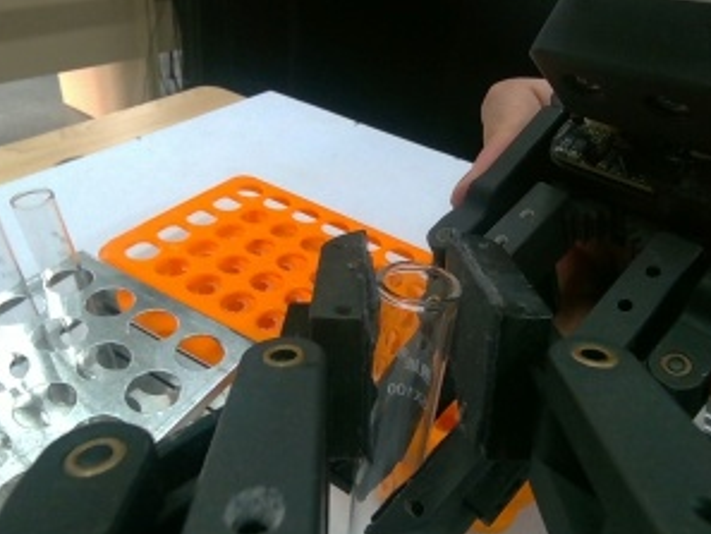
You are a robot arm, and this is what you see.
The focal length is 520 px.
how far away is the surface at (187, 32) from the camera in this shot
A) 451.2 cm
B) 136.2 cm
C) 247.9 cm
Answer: B) 136.2 cm
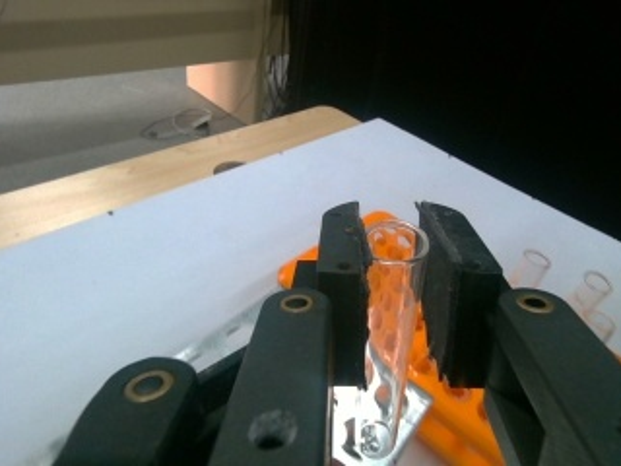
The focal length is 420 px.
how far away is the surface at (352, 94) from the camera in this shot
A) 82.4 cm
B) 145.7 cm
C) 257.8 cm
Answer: B) 145.7 cm
